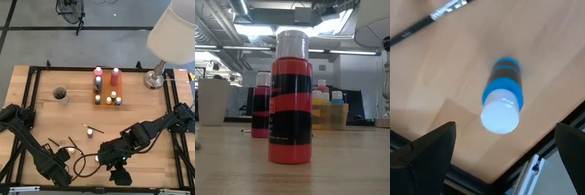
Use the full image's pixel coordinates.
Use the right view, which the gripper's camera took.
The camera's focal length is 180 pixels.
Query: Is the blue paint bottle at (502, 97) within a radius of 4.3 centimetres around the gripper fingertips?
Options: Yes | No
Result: Yes
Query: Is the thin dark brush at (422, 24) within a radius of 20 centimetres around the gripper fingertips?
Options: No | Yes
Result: Yes
